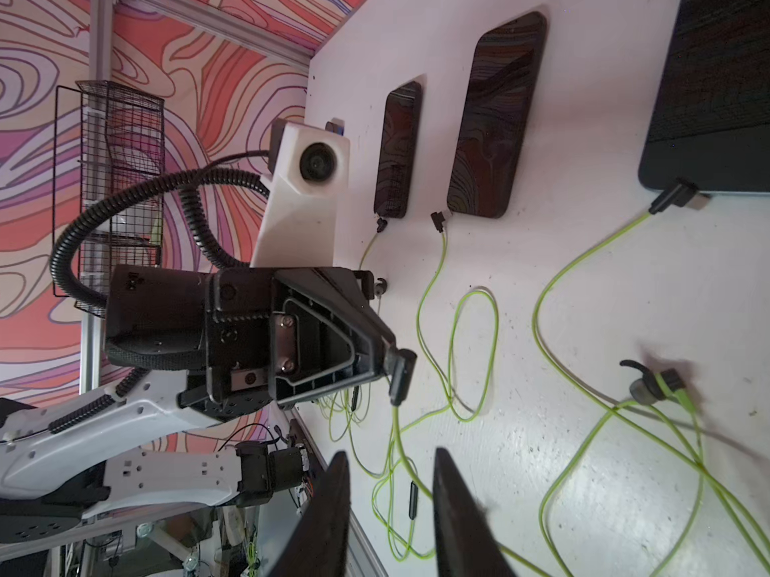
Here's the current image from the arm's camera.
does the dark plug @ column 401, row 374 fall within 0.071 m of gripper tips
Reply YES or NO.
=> YES.
